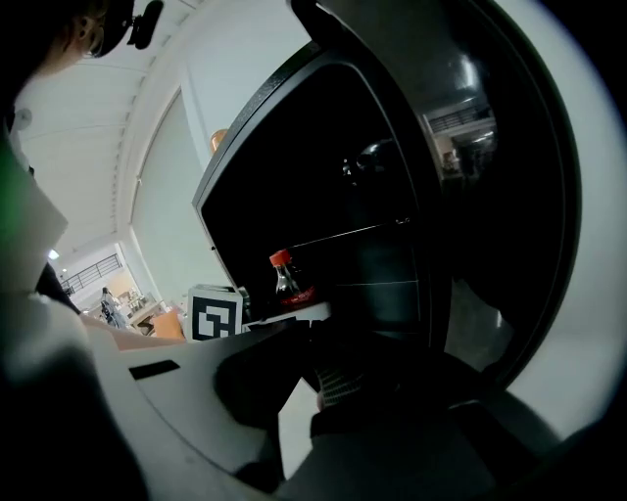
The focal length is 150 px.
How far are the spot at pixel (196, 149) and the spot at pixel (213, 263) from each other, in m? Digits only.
0.821
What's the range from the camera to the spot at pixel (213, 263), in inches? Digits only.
41.1
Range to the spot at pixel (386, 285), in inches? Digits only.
16.2
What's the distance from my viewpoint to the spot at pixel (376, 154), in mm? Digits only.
108
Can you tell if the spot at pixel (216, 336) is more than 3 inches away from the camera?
Yes.
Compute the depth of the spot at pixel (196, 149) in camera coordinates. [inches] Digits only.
24.8
